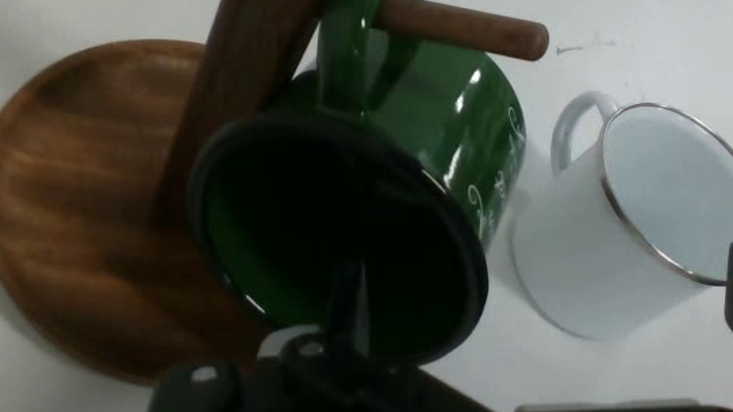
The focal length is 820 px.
Question: Quick one: depth of the green mug near [386, 158]? A rough figure will do. Write numbers in words.
Answer: Two hundred ten millimetres

Question: Edge to edge, how wide is the white mug near [674, 220]? A rough figure will do. Write numbers in words.
Answer: One hundred six millimetres

Question: how far is it the white mug near [674, 220] to the green mug near [386, 158]
A rough figure will do. Write numbers in words.
Answer: Two hundred eleven millimetres

Question: Could you estimate how far the white mug near [674, 220] is from the camera? A rough figure will do. Write numbers in words.
Answer: Three hundred seventy-six millimetres

